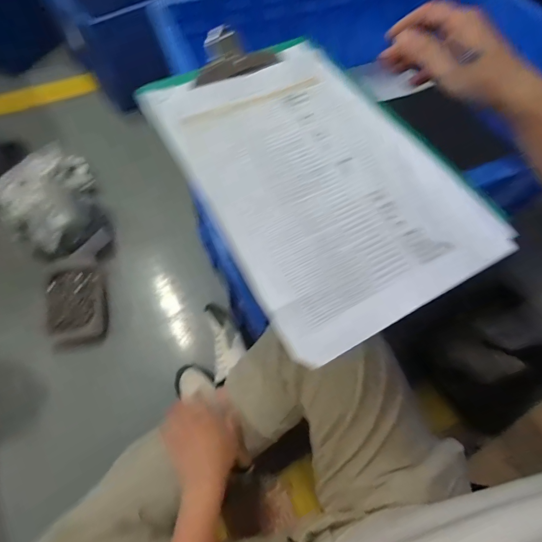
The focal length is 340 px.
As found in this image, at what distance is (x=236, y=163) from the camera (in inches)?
12.37

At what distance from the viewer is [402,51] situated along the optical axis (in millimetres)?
337

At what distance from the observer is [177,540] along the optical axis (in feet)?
1.295

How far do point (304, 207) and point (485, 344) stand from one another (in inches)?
29.40

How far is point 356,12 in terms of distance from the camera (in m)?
0.611

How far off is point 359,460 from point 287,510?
0.342 meters

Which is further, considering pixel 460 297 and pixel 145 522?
pixel 460 297

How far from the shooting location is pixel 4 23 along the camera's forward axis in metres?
0.945

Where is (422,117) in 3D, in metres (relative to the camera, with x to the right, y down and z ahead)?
(0.169, -0.174, 0.378)

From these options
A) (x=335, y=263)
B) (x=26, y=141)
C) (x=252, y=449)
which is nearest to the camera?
(x=335, y=263)

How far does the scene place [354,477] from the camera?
0.442 meters

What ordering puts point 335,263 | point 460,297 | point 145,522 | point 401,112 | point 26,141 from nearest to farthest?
point 335,263 < point 401,112 < point 145,522 < point 460,297 < point 26,141

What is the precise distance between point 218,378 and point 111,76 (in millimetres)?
1002

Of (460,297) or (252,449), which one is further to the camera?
(460,297)

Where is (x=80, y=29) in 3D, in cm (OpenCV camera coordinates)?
(-57.8, -73.1, 93.0)

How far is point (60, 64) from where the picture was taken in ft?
3.481

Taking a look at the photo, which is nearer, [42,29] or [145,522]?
[145,522]

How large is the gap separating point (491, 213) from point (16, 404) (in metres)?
0.954

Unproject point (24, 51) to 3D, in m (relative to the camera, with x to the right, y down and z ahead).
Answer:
(-0.822, -0.732, 1.018)

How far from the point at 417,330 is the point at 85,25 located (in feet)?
4.186

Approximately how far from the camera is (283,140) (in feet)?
1.092

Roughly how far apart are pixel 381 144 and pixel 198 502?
461mm

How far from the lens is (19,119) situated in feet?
3.124
